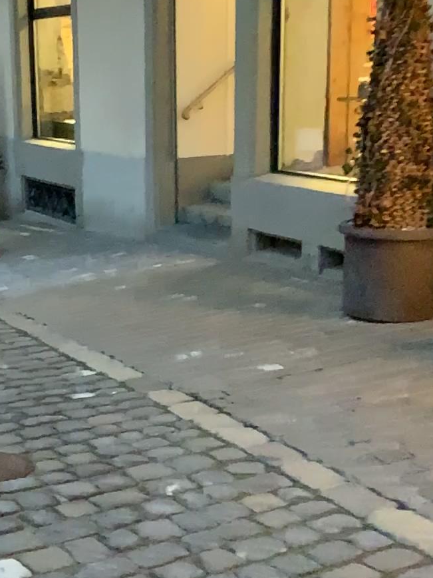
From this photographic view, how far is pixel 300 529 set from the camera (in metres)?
3.26

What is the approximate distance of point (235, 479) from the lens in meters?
3.66

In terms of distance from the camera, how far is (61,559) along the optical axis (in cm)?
302

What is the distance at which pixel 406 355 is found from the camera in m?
5.06
